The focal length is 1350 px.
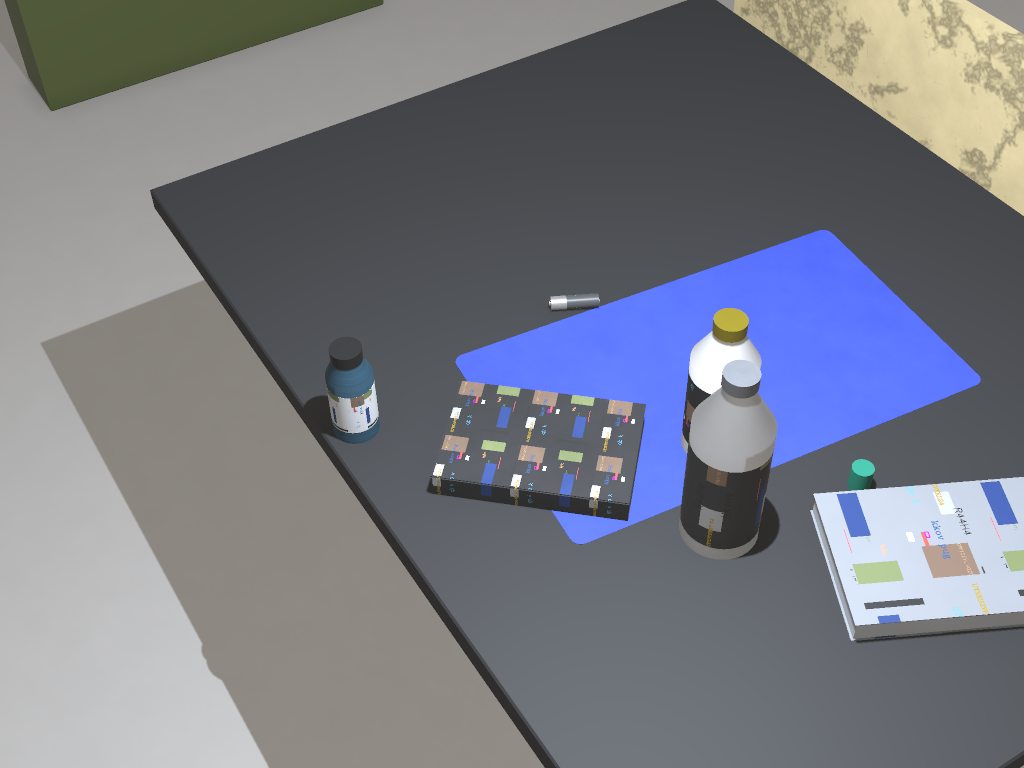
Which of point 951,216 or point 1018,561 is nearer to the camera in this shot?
point 1018,561

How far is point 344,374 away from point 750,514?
0.379 meters

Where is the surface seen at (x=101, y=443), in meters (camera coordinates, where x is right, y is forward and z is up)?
(-0.650, 2.133, -0.094)

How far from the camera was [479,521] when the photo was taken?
1.201m

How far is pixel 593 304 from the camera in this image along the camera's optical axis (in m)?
1.386

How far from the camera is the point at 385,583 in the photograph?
6.349 ft

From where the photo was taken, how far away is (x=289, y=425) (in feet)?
7.065

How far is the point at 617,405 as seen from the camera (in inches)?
49.81

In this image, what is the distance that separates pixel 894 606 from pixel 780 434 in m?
0.221

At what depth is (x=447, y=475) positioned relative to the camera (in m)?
1.208

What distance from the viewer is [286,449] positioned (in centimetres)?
211.8

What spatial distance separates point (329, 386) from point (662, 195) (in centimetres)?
49.9

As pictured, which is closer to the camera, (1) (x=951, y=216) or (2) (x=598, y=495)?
(2) (x=598, y=495)

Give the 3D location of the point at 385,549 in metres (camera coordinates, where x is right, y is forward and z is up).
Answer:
(-0.186, 1.978, -0.243)

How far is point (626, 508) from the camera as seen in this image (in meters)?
1.186

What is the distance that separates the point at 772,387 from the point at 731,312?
179mm

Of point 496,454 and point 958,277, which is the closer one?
point 496,454
